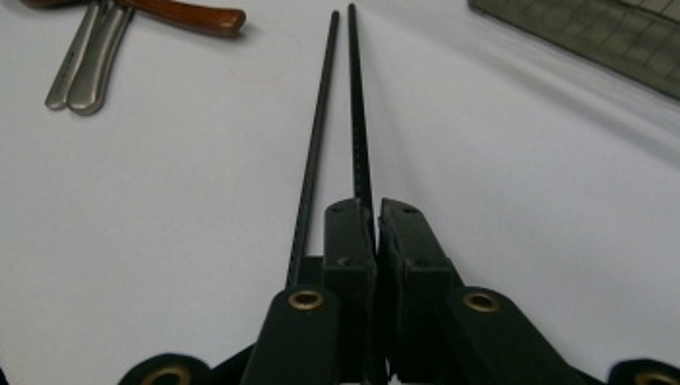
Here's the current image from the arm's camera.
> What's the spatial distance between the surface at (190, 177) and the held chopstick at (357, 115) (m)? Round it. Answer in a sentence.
The actual distance between the surface at (190, 177) and the held chopstick at (357, 115) is close to 0.08 meters.
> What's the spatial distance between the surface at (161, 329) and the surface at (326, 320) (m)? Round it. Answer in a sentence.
The actual distance between the surface at (161, 329) and the surface at (326, 320) is close to 0.11 meters.
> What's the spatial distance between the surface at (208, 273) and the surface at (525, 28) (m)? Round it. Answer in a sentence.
The actual distance between the surface at (208, 273) and the surface at (525, 28) is close to 0.18 meters.
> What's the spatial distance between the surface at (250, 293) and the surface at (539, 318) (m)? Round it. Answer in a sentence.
The actual distance between the surface at (250, 293) and the surface at (539, 318) is close to 0.10 meters.
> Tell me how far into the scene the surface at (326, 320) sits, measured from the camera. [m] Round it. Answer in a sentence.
The surface at (326, 320) appears at a camera distance of 0.06 meters.
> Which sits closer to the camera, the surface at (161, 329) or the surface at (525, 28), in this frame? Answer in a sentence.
Depth-wise, of the surface at (161, 329) and the surface at (525, 28), the nearer is the surface at (161, 329).
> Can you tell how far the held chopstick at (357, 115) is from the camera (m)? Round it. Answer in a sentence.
The range from the camera to the held chopstick at (357, 115) is 0.18 meters.
